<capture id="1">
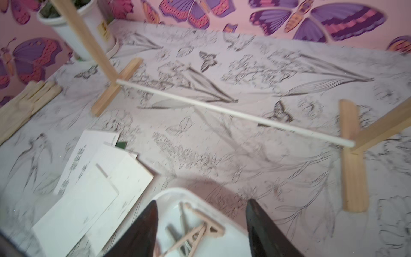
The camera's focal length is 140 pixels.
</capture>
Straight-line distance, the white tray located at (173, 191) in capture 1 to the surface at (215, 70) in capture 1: 34.2 centimetres.
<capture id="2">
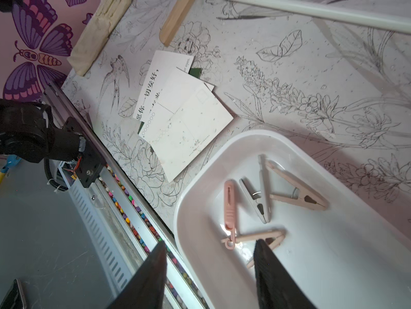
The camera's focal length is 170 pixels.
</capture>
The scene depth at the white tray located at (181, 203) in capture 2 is 20.8 centimetres.
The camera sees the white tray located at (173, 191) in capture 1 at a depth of 22.2 centimetres.
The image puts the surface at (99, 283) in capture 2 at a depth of 31.7 centimetres.
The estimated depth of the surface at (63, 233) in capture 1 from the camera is 26.9 centimetres.
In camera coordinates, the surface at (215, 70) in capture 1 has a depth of 43.8 centimetres.
